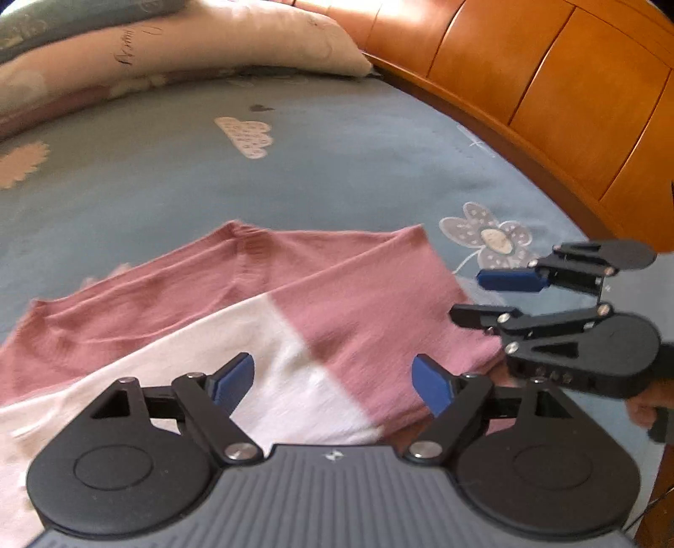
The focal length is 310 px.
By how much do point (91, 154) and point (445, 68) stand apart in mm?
775

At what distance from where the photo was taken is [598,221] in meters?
0.44

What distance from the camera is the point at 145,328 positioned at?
0.18 m

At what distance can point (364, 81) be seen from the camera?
0.70 meters

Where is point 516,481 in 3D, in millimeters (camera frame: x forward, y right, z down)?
(45, 36, 39)

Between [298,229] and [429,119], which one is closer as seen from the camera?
[298,229]

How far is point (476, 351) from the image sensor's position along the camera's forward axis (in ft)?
0.75

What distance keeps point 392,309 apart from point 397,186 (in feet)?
0.64

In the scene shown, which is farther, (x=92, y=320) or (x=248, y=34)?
(x=248, y=34)

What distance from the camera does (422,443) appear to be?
0.06 meters

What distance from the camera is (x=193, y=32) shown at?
15.88 inches

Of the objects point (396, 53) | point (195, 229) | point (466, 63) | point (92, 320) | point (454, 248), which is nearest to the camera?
point (92, 320)

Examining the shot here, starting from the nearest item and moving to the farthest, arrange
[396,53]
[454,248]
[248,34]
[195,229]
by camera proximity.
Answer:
1. [195,229]
2. [454,248]
3. [248,34]
4. [396,53]

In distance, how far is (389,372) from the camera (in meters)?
0.20

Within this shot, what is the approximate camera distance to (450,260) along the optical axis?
305 millimetres

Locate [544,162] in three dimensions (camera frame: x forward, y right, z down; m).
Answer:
(0.500, 0.432, -0.248)

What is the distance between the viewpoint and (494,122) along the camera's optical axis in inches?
21.83

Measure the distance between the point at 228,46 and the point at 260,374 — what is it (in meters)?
0.62

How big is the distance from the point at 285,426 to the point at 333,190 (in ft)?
0.82

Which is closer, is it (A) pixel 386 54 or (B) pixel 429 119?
(B) pixel 429 119

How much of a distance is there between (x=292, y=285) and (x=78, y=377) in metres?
0.17

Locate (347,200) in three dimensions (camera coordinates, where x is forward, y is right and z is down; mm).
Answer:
(325, 15, -88)

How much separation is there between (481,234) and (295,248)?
0.24m
